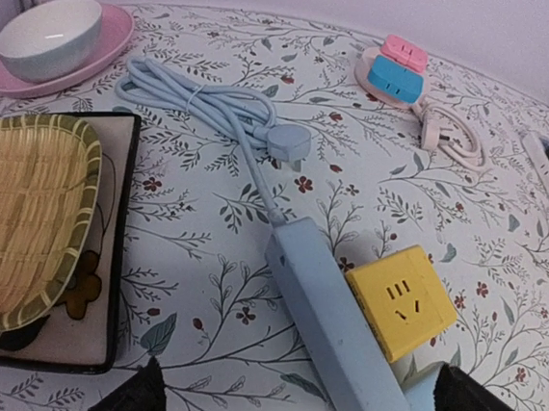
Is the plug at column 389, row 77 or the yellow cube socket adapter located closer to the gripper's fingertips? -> yellow cube socket adapter
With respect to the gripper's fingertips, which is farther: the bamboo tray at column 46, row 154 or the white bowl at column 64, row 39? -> white bowl
